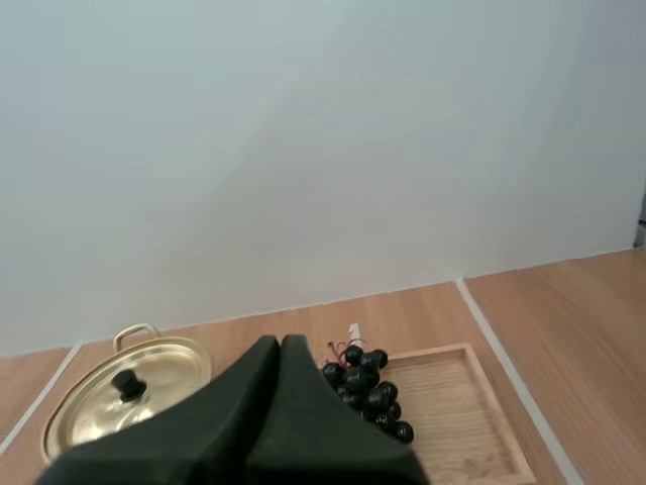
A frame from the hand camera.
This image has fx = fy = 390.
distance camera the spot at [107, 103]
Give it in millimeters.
443 millimeters.
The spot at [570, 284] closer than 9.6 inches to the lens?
No.
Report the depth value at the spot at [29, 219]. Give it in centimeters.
52.0 centimeters.
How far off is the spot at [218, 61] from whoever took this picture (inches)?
16.7 inches.
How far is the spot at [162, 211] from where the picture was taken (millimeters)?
518 millimeters.
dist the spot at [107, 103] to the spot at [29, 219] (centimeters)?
21.0 centimeters.
